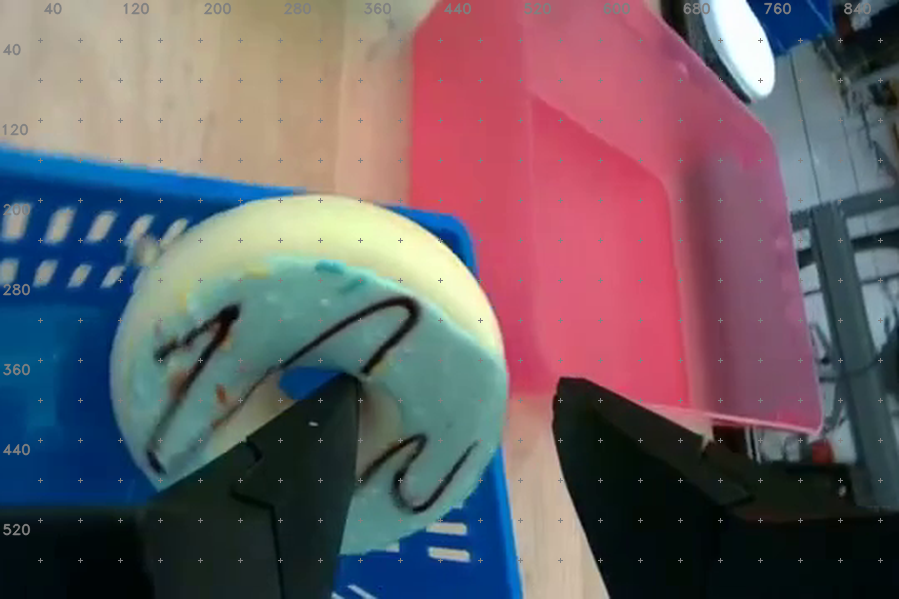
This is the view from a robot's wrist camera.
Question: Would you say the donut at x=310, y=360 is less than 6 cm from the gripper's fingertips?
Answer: Yes.

